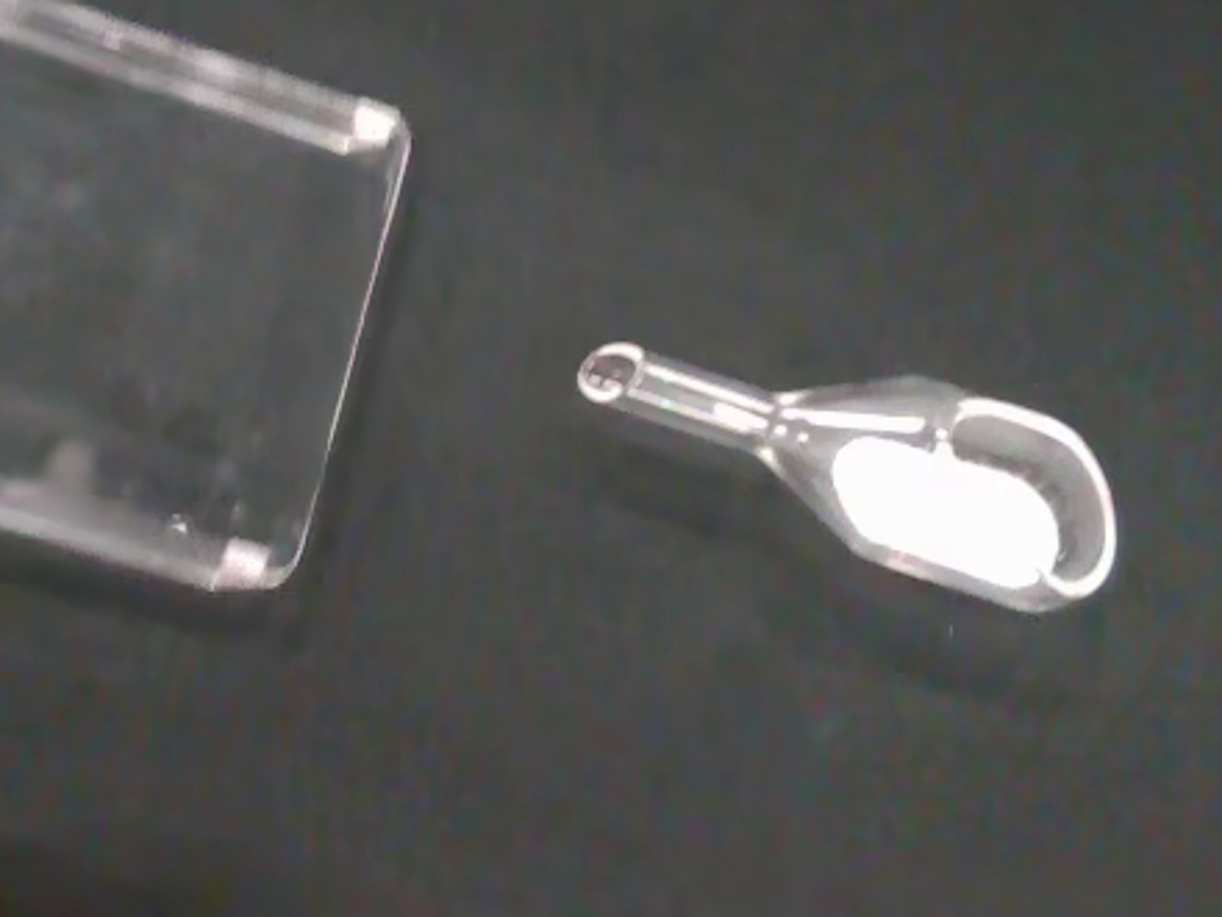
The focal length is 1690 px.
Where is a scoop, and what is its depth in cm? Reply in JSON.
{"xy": [951, 487], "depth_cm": 32.3}
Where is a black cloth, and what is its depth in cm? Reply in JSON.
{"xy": [940, 70], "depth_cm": 38.0}
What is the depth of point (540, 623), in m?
0.300
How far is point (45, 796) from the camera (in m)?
0.267
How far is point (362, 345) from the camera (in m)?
0.314
